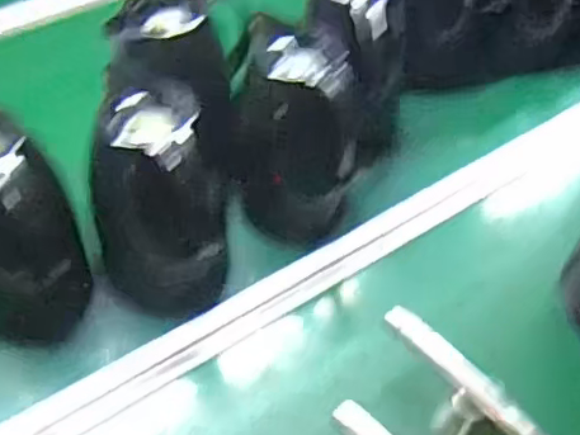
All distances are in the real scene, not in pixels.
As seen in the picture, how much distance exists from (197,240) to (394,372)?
8.56 inches

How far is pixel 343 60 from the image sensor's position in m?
0.68

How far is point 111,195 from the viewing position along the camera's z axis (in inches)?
26.03

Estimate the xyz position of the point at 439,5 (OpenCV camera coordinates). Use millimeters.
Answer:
(173, -245, 884)

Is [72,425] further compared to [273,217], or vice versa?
[273,217]

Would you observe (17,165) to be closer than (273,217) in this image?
Yes

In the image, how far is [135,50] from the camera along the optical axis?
2.231 feet

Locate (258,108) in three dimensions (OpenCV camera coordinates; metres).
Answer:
(-0.030, -0.104, 0.735)

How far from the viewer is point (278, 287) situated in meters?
0.76

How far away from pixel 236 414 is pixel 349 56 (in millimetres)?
330

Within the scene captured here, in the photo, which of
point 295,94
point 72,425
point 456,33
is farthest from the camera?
point 456,33

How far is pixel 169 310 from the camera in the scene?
2.433 feet

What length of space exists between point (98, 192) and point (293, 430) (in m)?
0.27

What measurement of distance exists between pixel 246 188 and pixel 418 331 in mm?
220

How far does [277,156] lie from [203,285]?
0.14 m

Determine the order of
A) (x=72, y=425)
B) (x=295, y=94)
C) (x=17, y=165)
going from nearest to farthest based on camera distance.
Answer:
(x=17, y=165) → (x=72, y=425) → (x=295, y=94)

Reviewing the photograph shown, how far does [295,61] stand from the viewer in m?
0.69

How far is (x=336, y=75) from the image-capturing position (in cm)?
67.6

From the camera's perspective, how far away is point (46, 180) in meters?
0.63

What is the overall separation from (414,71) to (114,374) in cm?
48.7

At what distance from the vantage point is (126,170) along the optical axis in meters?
0.63

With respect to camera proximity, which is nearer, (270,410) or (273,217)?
(270,410)

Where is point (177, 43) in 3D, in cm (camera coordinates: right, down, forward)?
(-10.0, -15.5, 69.2)
